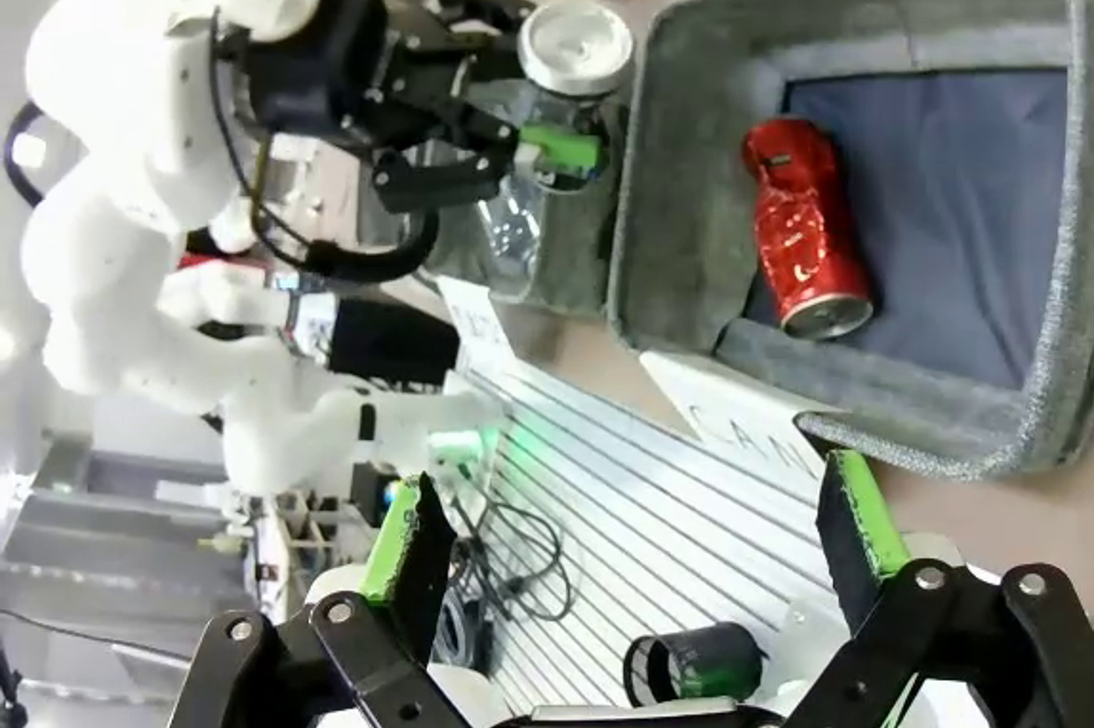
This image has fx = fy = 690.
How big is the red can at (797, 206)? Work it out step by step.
Actual size ~ 13.0 cm
Endpoints: (775, 121), (831, 337)
Apparent size = sqrt((831 - 775)**2 + (337 - 121)**2) = 223 px
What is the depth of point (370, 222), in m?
1.01
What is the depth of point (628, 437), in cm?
78.8
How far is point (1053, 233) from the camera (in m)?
0.28
